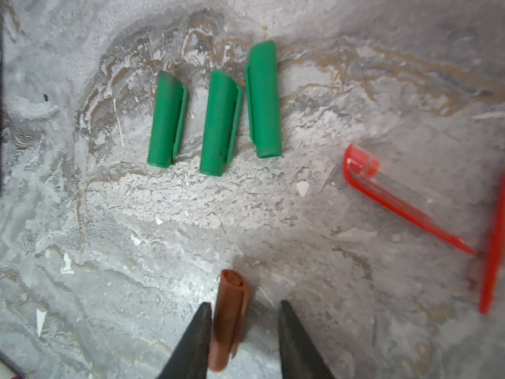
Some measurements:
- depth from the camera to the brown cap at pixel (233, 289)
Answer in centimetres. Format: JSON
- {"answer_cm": 9}
